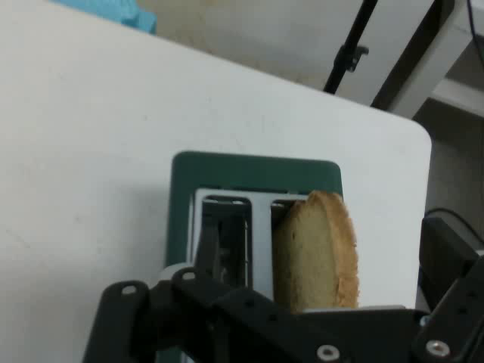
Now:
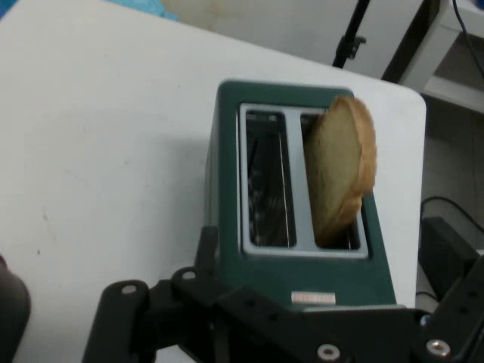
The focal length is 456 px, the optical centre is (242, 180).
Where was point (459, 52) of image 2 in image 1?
[473, 51]
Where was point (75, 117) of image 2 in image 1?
[19, 159]
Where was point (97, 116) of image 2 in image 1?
[46, 158]
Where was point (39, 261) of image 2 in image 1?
out of view
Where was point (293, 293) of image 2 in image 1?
out of view
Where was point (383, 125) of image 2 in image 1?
[380, 168]
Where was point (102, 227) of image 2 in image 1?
[41, 303]
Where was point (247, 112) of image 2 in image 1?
[205, 197]
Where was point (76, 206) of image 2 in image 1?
[12, 276]
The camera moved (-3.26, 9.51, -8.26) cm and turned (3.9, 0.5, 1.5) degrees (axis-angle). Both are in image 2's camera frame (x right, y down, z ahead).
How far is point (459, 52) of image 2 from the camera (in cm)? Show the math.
Same point in image 1: (473, 51)
Lens distortion: small
Corrected for the turn = (473, 51) rotated by (-3.9, -0.5, -1.5) degrees = (461, 79)
Parallax in y = 79 - 52 = 27 px
Pixels from centre = 79 - 180 = -101 px
Depth = (focal length × move down - pixels from centre × move ahead) / parallax = (456 × 9.51 - (-101) × (-8.26)) / 27 = (4336.56 - 834.26) / 27 = 3502.3 / 27 = 129.7 cm
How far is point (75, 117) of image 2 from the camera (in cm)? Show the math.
Same point in image 1: (19, 159)
Lens distortion: small
Corrected for the turn = (19, 159) rotated by (-3.9, -0.5, -1.5) degrees = (14, 196)
Parallax in y = 196 - 117 = 79 px
Pixels from centre = 196 - 180 = 16 px
Depth = (focal length × move down - pixels from centre × move ahead) / parallax = (456 × 9.51 - 16 × (-8.26)) / 79 = (4336.56 - (-132.16)) / 79 = 4468.72 / 79 = 56.6 cm
